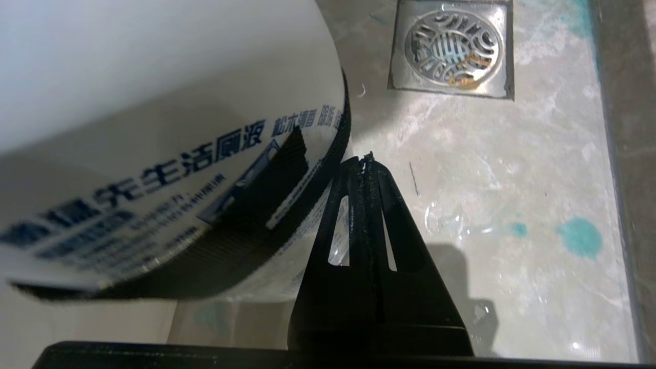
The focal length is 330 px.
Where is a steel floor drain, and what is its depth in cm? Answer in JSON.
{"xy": [451, 48], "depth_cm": 30.3}
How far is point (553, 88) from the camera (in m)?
0.286
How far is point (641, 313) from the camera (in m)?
0.218
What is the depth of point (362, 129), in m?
0.286
